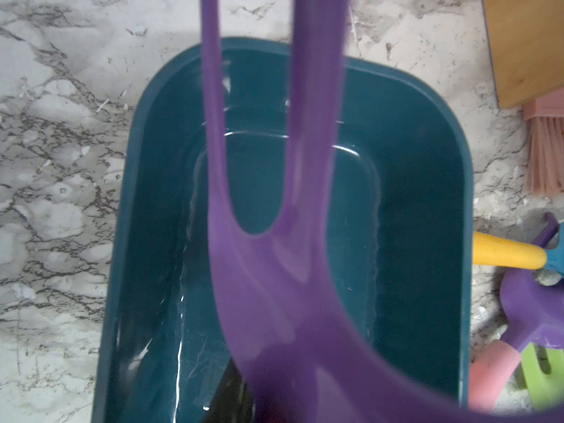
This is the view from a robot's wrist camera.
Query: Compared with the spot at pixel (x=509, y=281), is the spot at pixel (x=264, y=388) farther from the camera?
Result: no
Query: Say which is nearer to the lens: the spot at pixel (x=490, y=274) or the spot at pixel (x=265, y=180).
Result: the spot at pixel (x=265, y=180)
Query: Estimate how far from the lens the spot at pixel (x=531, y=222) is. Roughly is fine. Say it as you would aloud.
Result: twenty-two centimetres
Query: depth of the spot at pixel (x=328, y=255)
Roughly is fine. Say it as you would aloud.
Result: seventeen centimetres
